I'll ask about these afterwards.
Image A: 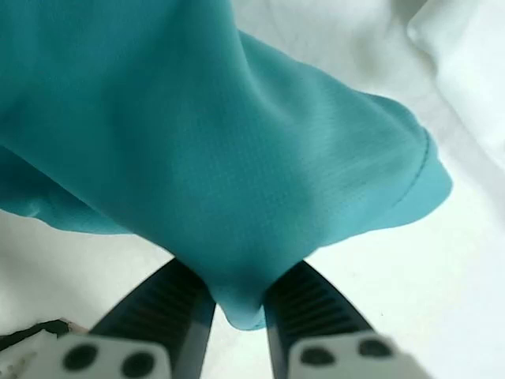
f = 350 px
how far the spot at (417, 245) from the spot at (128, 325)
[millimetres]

172 millimetres

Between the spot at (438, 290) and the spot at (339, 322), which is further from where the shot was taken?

The spot at (438, 290)

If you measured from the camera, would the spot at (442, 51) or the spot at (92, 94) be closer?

The spot at (92, 94)

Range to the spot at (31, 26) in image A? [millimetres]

117 millimetres

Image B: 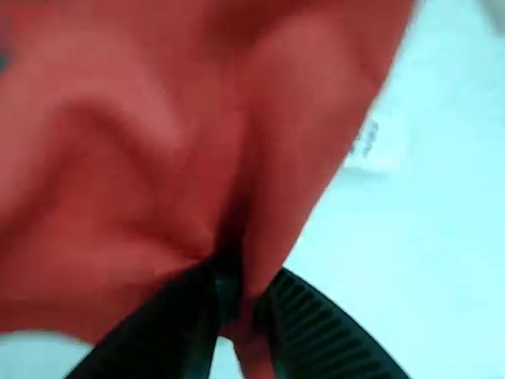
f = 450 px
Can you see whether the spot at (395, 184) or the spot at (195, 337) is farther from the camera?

The spot at (395, 184)

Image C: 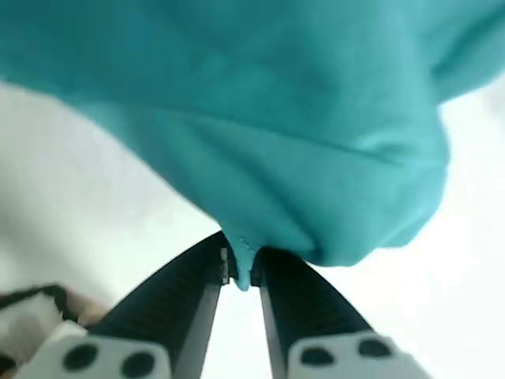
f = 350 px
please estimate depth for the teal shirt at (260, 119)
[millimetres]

136 millimetres

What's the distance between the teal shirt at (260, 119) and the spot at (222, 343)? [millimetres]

161 millimetres

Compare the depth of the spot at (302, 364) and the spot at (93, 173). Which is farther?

The spot at (93, 173)

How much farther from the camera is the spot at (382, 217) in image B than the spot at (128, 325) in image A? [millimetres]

41 millimetres

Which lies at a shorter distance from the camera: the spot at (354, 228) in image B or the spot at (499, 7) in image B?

The spot at (499, 7) in image B

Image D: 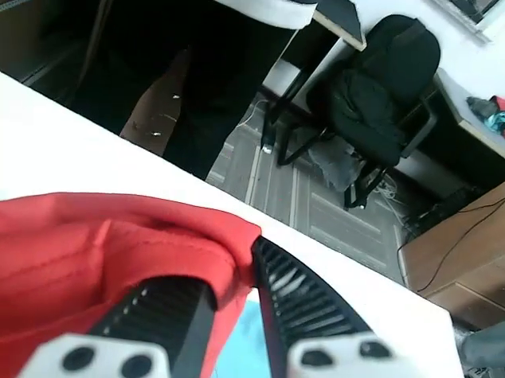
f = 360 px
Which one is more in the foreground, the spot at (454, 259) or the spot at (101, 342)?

The spot at (101, 342)

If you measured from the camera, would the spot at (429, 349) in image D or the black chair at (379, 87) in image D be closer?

The spot at (429, 349) in image D

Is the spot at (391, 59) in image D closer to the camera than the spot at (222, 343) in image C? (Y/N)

N

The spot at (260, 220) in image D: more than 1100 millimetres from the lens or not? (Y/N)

N

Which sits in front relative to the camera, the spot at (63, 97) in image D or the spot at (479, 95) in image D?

The spot at (63, 97) in image D

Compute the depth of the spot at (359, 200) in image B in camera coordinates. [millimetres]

122 millimetres

